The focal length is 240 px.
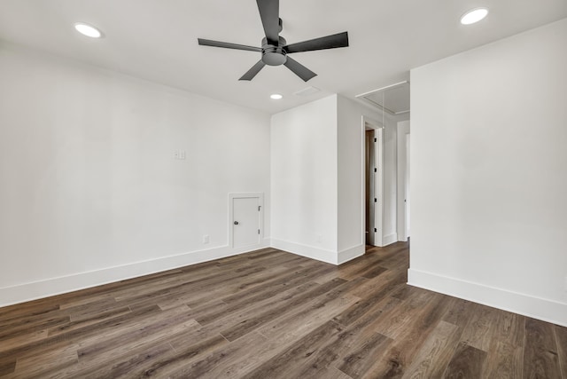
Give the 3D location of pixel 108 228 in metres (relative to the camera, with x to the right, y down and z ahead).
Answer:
(-2.11, 0.47, 2.89)

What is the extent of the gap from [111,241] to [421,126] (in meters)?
3.94

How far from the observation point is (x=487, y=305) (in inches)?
92.4

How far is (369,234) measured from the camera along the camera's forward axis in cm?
485

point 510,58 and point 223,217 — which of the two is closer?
point 510,58

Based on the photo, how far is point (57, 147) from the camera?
2598 millimetres

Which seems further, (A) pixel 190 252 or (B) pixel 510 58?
(A) pixel 190 252

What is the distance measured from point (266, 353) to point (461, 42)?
323 centimetres

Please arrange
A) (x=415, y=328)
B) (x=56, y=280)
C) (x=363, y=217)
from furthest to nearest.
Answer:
(x=363, y=217), (x=56, y=280), (x=415, y=328)

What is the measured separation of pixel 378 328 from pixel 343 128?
276 cm

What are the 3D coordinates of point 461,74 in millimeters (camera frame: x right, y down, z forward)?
(1866, -1210, 2521)

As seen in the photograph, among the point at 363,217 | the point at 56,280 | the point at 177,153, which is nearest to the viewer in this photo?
the point at 56,280

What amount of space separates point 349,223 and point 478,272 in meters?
1.73

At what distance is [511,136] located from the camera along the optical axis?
2.25m

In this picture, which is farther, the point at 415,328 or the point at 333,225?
the point at 333,225

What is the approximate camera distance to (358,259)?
386 centimetres

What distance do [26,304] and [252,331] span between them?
2316 mm

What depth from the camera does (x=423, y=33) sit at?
7.18ft

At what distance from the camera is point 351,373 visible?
1512 mm

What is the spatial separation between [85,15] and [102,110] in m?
1.14

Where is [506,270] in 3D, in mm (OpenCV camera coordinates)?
(2113, 765, 2277)

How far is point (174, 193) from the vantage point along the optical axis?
3.43 meters

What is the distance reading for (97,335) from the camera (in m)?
1.89
